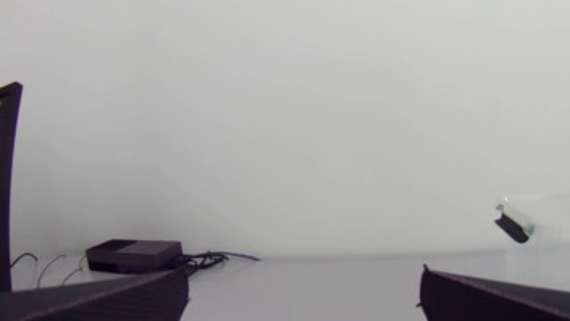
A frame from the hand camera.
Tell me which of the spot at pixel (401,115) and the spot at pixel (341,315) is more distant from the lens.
the spot at pixel (401,115)
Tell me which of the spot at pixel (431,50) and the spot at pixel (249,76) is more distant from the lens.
the spot at pixel (249,76)
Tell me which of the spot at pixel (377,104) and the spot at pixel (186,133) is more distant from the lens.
the spot at pixel (186,133)
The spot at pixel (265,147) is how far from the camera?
approx. 83.4 centimeters
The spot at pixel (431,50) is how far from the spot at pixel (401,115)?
approx. 15.9 centimeters
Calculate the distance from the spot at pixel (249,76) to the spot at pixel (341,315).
approx. 55.9 centimeters
